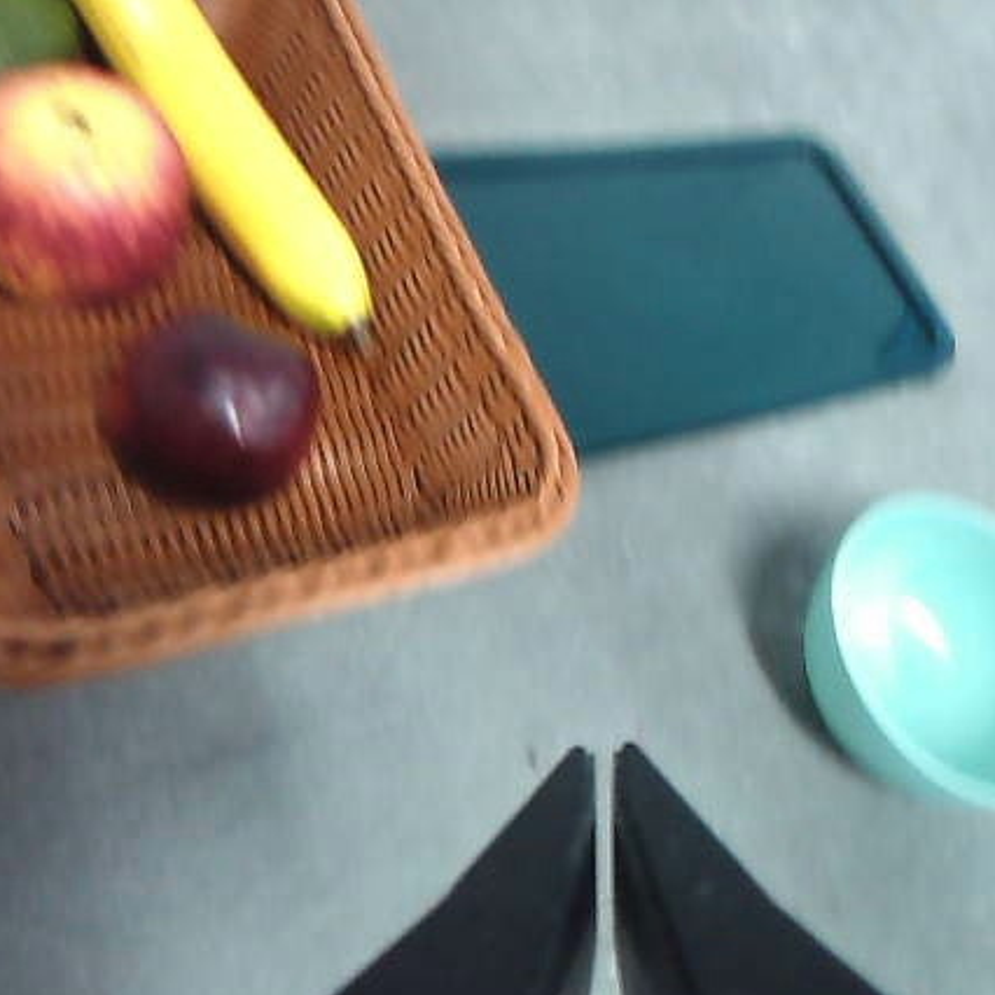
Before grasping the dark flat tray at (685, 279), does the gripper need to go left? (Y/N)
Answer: N
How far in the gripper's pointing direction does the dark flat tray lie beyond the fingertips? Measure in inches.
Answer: approx. 16.0 inches
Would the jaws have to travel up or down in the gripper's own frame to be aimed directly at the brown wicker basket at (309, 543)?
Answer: down
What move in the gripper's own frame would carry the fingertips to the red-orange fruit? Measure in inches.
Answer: left by 6.3 inches, up by 2.2 inches, forward by 9.0 inches
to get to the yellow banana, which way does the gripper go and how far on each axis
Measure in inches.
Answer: left by 5.5 inches, up by 2.6 inches, forward by 11.6 inches
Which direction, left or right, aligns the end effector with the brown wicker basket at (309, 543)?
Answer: left
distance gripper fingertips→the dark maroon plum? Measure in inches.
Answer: approx. 8.9 inches
